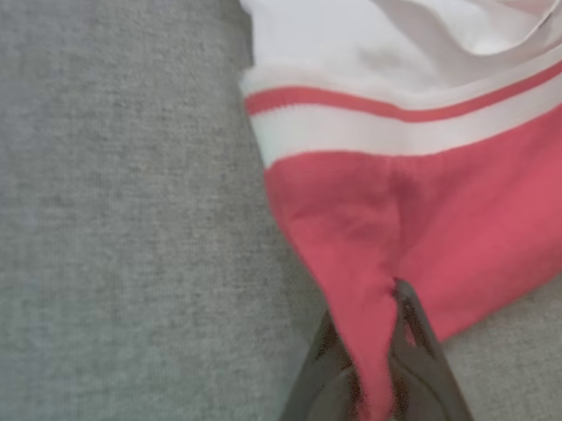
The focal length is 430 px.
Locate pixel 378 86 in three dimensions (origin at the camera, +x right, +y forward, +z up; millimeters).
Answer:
(23, 104, 30)

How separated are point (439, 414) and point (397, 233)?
43 mm

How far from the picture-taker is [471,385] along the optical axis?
3.80 inches

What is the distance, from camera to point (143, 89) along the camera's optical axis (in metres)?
0.112

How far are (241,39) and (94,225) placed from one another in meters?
0.067

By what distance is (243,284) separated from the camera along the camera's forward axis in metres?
0.095

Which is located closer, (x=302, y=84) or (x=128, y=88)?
(x=302, y=84)

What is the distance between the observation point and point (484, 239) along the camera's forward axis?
4.09 inches

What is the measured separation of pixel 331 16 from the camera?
0.371ft

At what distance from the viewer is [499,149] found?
4.53 inches

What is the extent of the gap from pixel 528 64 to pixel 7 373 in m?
0.149

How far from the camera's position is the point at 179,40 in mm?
123

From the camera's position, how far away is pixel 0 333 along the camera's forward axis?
0.081 m

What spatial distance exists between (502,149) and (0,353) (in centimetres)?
12.3

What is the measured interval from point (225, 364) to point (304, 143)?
46mm

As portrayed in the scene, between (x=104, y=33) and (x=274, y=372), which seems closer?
(x=274, y=372)

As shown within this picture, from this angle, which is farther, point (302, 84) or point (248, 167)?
point (248, 167)

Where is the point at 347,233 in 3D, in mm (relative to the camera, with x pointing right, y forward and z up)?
(14, 88, -5)

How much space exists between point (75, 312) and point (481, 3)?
129 millimetres

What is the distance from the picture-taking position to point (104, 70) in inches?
4.40

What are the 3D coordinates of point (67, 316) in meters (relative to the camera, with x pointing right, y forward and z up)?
(-0.038, 0.084, -0.019)
